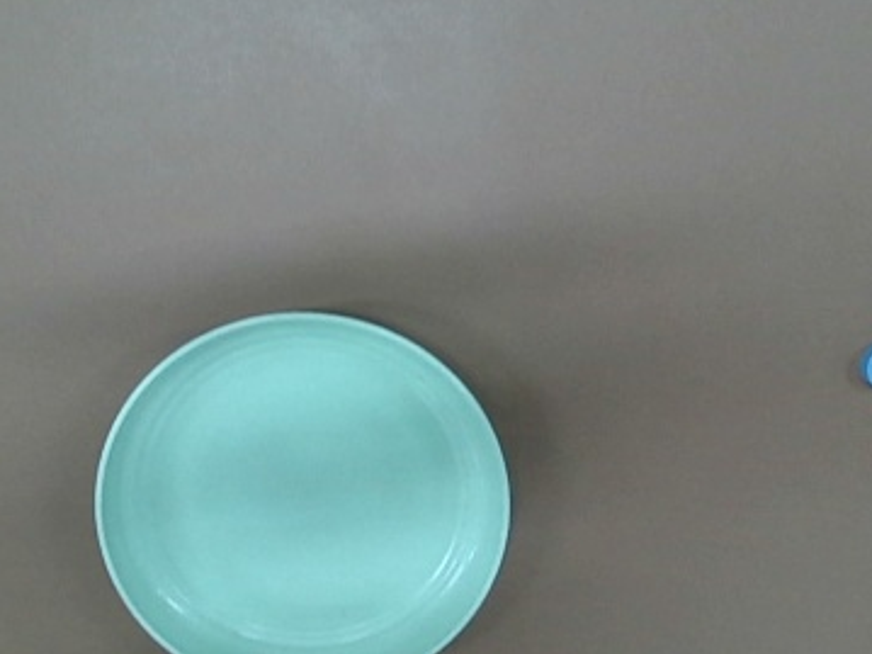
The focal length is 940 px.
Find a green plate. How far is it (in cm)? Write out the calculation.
Pixel: (304, 477)
Edges: (95, 505), (508, 505)
Apparent span = 508 - 95 = 413 px
Real span ≈ 19.9 cm
Depth = focal length · real span / apparent span = 940 · 19.9 / 413 = 45.3 cm
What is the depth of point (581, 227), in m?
0.451
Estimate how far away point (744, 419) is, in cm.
47.7
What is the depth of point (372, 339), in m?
0.445
